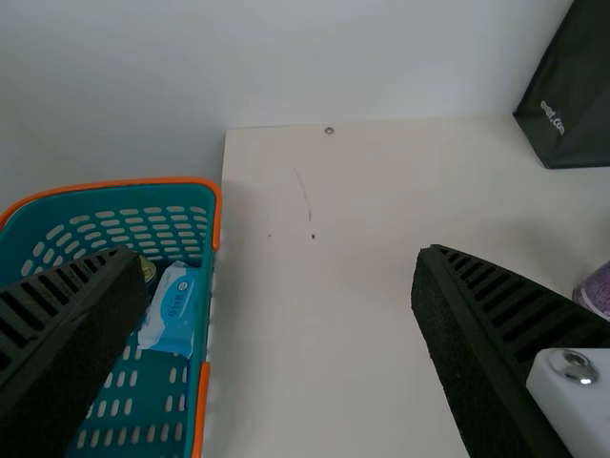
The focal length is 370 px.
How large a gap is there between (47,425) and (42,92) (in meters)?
0.613

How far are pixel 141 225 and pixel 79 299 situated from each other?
499mm

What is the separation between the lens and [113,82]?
0.530m

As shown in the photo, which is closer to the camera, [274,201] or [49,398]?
[49,398]

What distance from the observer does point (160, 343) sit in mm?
517

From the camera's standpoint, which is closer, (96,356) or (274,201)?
(96,356)

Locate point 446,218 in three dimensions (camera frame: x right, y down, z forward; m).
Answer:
(0.191, -0.007, 0.502)

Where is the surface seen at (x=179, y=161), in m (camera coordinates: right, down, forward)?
(-0.223, -0.109, 0.660)

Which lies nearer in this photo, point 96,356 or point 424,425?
point 96,356

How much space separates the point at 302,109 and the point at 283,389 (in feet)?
1.339

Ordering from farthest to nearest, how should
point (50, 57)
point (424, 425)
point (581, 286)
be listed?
point (50, 57) → point (581, 286) → point (424, 425)

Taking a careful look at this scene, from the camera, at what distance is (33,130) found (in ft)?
1.915

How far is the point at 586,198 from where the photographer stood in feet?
1.695

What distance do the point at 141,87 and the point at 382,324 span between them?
46.7 centimetres

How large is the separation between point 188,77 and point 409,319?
0.442m

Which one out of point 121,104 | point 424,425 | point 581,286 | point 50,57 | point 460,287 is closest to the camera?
point 460,287

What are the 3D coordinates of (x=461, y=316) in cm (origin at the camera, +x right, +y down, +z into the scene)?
(3.6, 2.1, 8.5)

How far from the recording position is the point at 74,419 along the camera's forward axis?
7.9cm

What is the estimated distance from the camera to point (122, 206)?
51.8 centimetres

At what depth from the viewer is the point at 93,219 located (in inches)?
20.73

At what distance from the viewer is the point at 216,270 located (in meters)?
0.464

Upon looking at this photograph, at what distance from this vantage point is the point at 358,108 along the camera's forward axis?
0.594 meters

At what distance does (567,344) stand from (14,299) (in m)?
0.118
